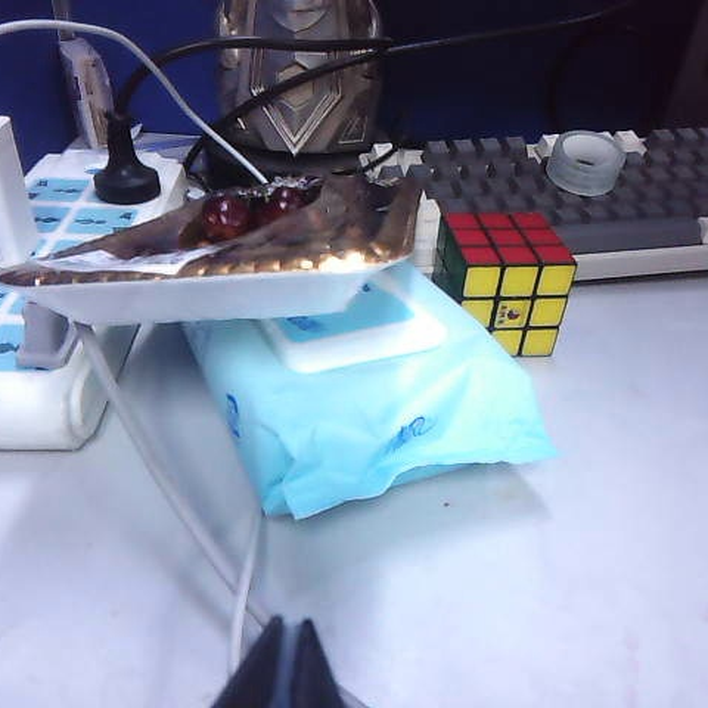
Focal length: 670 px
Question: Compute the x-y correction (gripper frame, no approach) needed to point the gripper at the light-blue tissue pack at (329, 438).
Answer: left by 0.2 centimeters / down by 6.5 centimeters

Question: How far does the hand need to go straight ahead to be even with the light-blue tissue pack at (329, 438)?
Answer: 13.4 centimeters

